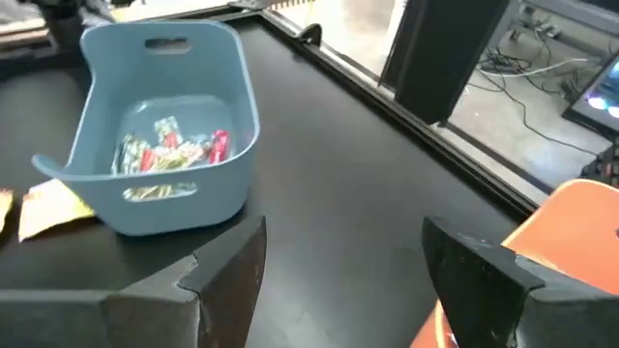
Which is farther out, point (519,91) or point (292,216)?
point (519,91)
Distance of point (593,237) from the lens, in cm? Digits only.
32.1
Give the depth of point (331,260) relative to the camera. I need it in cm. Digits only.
34.7
